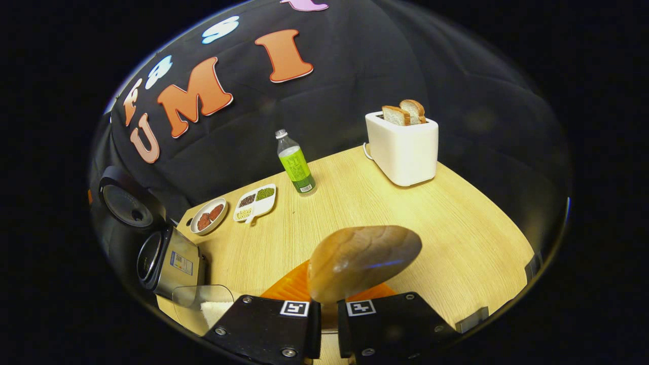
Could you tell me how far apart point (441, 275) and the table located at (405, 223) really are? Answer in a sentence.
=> The direct distance between point (441, 275) and the table located at (405, 223) works out to 136 millimetres.
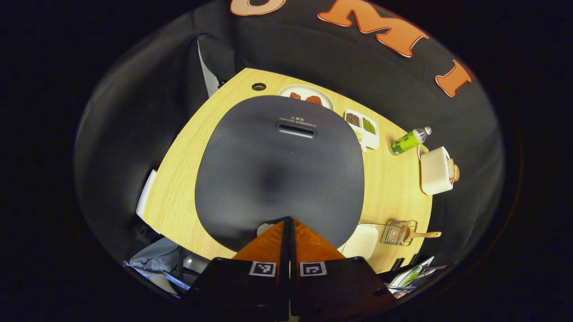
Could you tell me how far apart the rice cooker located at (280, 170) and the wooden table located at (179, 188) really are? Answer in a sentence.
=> The direct distance between the rice cooker located at (280, 170) and the wooden table located at (179, 188) works out to 311 millimetres.
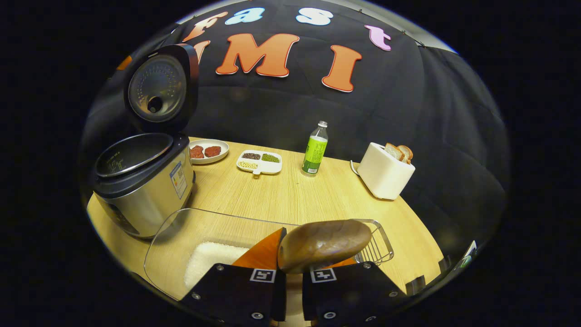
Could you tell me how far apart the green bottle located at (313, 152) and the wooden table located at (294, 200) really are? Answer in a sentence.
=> The direct distance between the green bottle located at (313, 152) and the wooden table located at (294, 200) works out to 184 millimetres.
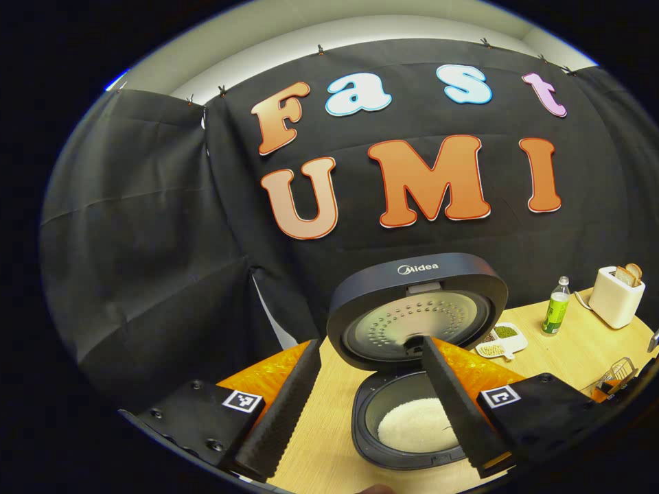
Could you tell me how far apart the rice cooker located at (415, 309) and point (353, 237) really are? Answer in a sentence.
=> The direct distance between the rice cooker located at (415, 309) and point (353, 237) works out to 542 millimetres.
